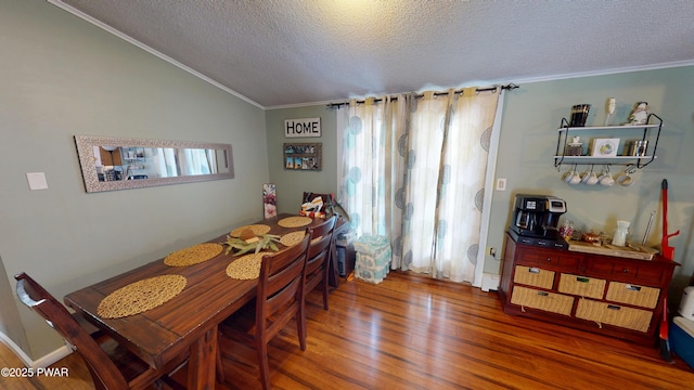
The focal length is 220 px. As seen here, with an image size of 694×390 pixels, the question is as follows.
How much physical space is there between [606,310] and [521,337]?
2.26 feet

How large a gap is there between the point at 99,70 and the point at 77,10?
38cm

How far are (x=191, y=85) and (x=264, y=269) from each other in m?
2.25

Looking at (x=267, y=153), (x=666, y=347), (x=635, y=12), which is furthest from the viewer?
(x=267, y=153)

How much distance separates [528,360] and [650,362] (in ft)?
2.77

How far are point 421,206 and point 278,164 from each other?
2076mm

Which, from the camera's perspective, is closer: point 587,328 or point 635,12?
point 635,12

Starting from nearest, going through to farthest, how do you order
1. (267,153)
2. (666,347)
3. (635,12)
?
(635,12), (666,347), (267,153)

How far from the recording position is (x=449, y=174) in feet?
7.77

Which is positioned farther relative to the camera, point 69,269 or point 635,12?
point 69,269

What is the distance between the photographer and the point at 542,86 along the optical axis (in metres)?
1.96

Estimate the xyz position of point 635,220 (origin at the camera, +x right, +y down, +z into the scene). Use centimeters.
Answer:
(240, 21, 185)

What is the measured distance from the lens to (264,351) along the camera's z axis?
4.14 ft

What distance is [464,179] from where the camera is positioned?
233 cm

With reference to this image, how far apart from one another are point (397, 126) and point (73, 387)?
323 centimetres

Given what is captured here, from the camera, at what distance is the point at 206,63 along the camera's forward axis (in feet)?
6.98

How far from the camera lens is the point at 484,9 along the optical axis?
1.30m

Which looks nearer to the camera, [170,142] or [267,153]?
[170,142]

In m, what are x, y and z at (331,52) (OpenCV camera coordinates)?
(-0.13, -1.16, 1.82)

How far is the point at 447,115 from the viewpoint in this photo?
2.26 metres

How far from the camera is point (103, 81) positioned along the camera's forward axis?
1722 millimetres

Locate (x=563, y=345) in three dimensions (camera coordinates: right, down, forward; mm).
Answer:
(1664, 1155, 1716)

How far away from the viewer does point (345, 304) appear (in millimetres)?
2168
